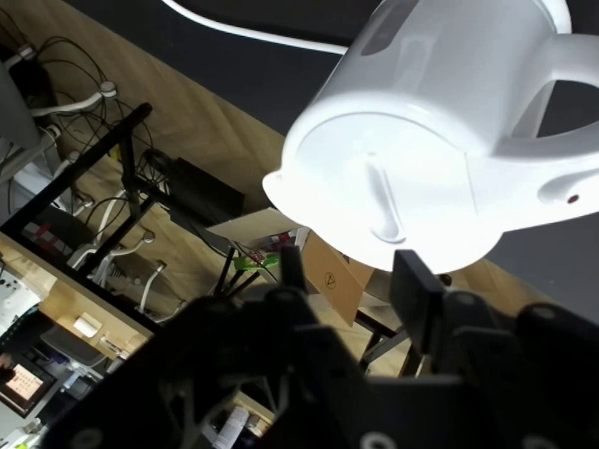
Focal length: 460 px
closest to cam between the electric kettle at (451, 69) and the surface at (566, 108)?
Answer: Looks like the electric kettle at (451, 69).
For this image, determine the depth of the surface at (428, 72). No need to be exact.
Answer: It's 22 centimeters away.
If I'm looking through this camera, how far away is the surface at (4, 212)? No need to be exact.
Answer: 271 centimeters from the camera.
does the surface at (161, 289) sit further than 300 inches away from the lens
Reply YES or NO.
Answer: NO.
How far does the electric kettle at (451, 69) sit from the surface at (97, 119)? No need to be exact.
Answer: I get 215 centimeters.
